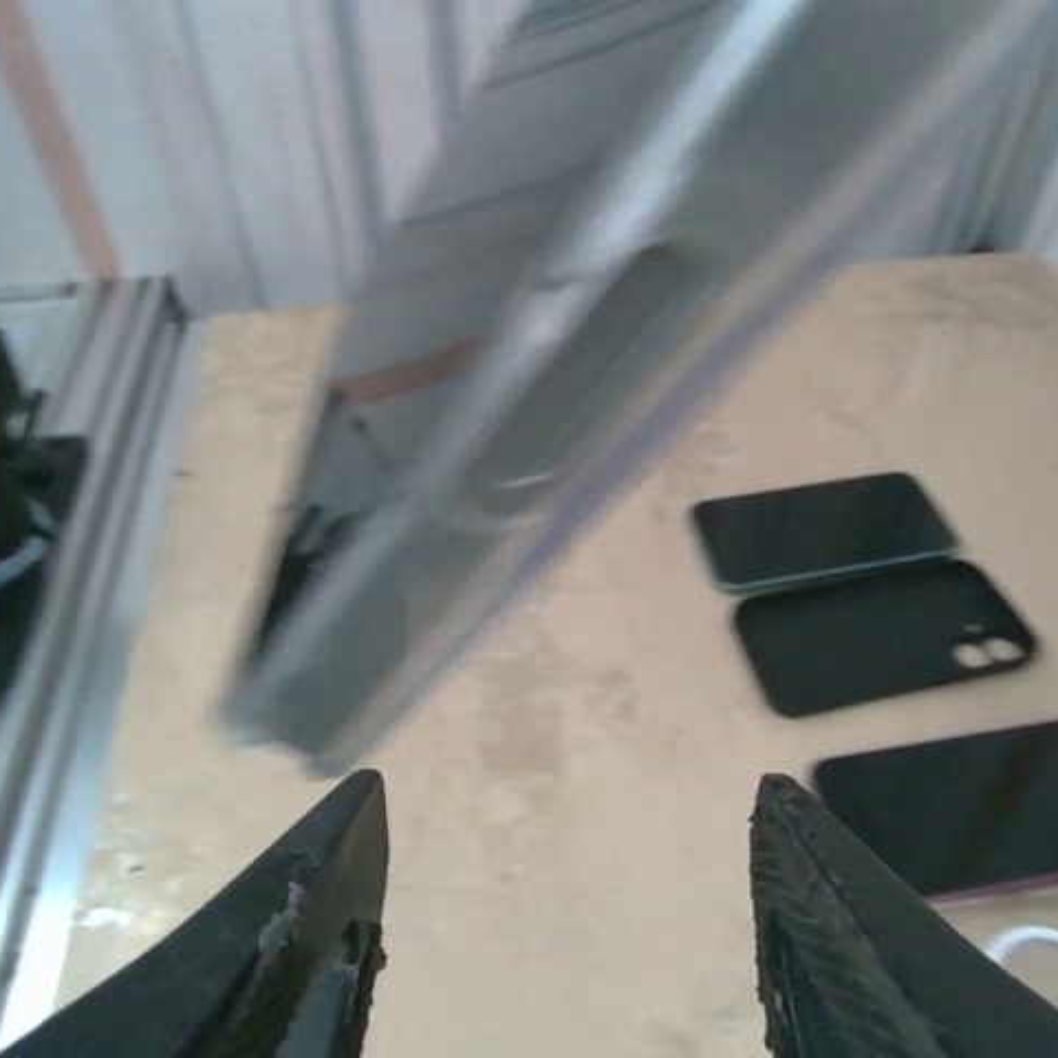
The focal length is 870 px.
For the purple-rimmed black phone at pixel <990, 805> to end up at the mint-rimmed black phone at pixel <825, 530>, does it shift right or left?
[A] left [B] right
[A] left
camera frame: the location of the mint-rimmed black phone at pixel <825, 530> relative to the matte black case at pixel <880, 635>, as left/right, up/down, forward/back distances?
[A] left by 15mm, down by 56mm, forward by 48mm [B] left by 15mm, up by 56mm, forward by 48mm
[B] left by 15mm, up by 56mm, forward by 48mm
